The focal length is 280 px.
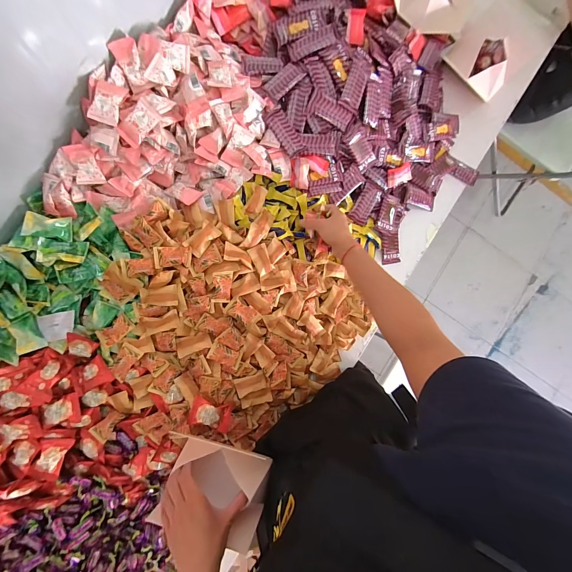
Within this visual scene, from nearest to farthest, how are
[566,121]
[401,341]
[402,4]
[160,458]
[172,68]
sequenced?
[401,341] < [172,68] < [160,458] < [402,4] < [566,121]

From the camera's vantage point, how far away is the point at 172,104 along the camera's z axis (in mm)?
491

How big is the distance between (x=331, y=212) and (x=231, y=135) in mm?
238

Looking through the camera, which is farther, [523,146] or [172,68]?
[523,146]

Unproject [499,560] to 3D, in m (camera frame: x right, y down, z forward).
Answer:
(0.105, 0.135, 0.140)

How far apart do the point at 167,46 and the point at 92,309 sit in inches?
18.84

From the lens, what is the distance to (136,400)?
548mm

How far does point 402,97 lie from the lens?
0.621 metres

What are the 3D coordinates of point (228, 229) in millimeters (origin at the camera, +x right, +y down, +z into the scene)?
(-108, -107, 540)

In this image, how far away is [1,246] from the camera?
1.537 ft

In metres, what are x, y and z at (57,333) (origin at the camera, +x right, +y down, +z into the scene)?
(-0.409, 0.085, 0.511)

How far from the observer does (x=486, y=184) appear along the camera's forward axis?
1576 millimetres

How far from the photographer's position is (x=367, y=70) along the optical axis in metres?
0.572

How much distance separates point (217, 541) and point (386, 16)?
1008 millimetres

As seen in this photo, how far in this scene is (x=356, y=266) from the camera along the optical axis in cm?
49.5

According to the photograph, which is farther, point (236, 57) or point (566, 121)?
point (566, 121)

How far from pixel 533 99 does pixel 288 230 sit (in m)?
1.137

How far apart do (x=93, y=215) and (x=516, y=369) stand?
6.522 feet

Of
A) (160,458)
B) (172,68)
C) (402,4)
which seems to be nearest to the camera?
(172,68)

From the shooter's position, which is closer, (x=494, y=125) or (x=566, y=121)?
(x=494, y=125)

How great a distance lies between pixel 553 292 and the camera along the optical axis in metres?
1.664

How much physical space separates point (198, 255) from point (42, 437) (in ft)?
1.446

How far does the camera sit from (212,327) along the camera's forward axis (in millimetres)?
553
